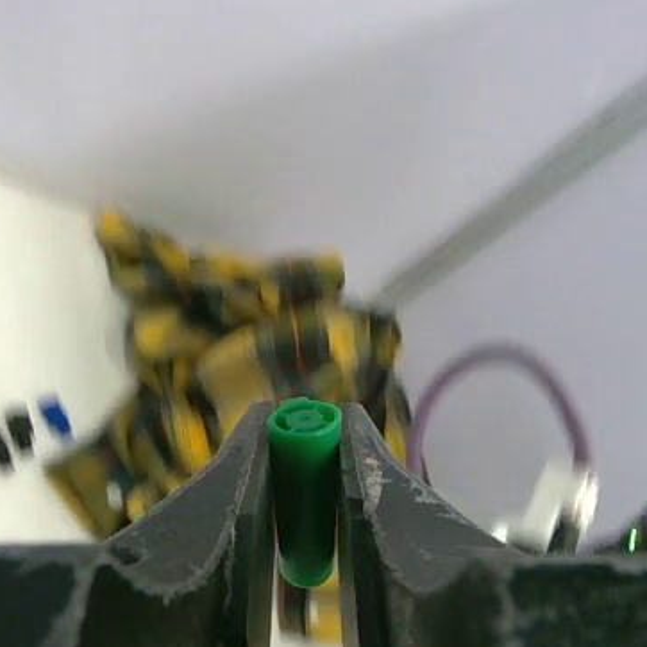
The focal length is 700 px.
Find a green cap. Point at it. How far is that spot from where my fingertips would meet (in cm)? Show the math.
Where the fingertips would meet: pixel (305, 417), depth ≈ 14.9 cm
Green cap: pixel (302, 428), depth ≈ 12.9 cm
Forward = object depth - fingertip depth = 12.9 - 14.9 = -2.0 cm
Right of the fingertips ≈ 0.0 cm
Down from the fingertips ≈ -0.1 cm
Straight-line distance = sqrt(forward^2 + right^2 + down^2) = sqrt((-2.0)^2 + 0.0^2 + (-0.1)^2) = 2.0 cm
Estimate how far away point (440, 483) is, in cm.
95.7
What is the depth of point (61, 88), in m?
0.60
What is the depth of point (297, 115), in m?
0.72
